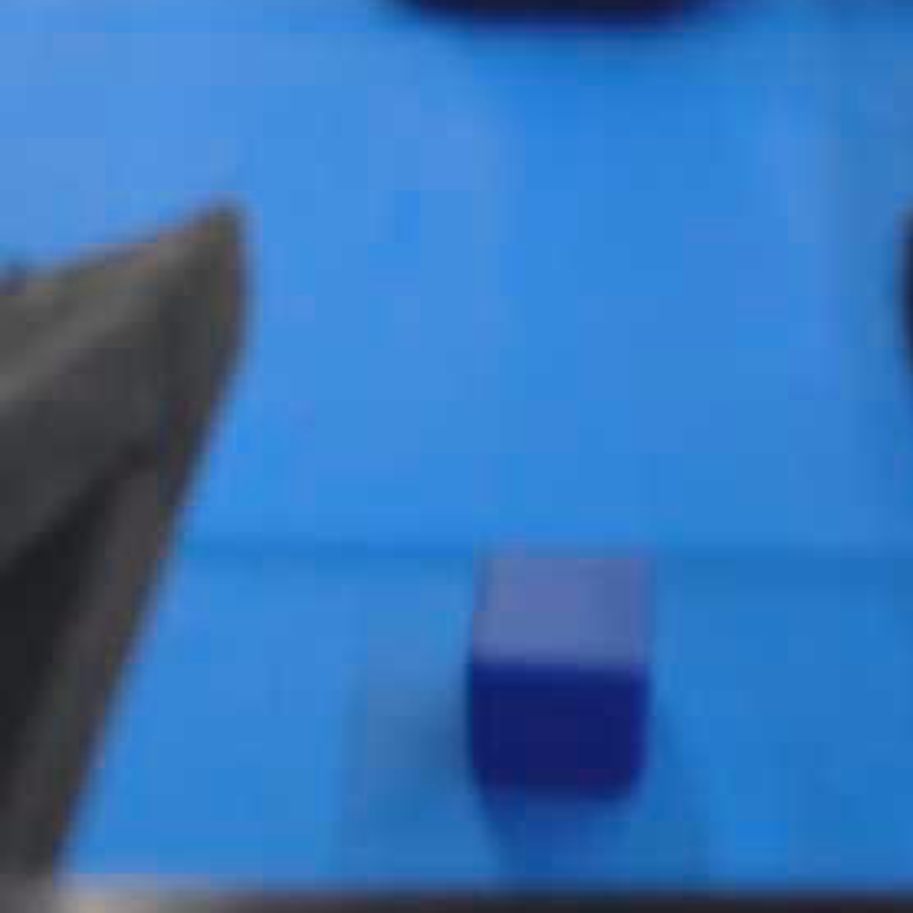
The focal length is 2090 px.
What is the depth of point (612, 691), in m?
0.443
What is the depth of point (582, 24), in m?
0.737
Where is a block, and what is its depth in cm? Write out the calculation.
Position in the image: (559, 642)
Edge pixels: (552, 794), (565, 557)
Apparent size = sqrt((565 - 552)**2 + (794 - 557)**2) = 237 px
True size ~ 5.2 cm
Distance = focal length * true size / apparent size = 2090 * 5.2 / 237 = 45.9 cm
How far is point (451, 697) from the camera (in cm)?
49.0
